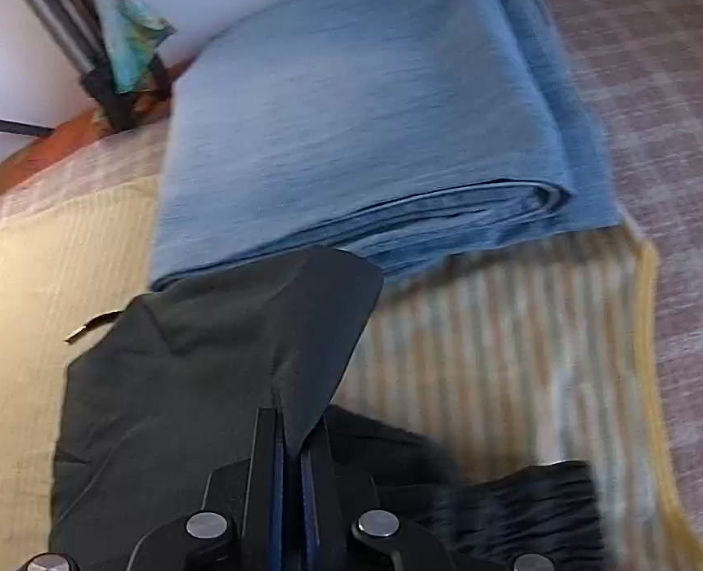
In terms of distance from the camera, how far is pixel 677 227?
0.718 feet

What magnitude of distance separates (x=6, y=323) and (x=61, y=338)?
0.293 ft

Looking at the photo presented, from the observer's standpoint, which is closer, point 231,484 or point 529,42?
point 231,484

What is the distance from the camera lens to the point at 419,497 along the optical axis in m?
0.16

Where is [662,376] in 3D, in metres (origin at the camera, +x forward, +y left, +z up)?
(0.192, -0.140, -0.039)

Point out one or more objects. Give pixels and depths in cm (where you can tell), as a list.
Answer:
- folded blue blanket (374, 107): 25.4 cm
- gathered waistband (531, 517): 15.0 cm
- pants (146, 426)

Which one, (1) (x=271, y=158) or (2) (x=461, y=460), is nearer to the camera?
(2) (x=461, y=460)

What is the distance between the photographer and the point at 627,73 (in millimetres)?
270

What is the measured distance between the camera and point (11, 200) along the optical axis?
1.412ft

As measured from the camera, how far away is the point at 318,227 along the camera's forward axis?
228 mm

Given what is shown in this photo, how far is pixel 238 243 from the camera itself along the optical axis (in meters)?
0.24

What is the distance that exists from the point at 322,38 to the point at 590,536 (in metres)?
0.30

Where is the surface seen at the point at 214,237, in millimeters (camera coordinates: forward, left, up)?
(252, 70, 25)

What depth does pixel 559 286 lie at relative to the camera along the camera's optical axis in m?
0.22

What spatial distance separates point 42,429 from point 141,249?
0.14m

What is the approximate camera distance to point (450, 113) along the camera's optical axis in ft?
0.77

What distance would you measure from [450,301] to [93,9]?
1.110 feet

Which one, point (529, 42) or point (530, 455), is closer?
point (530, 455)
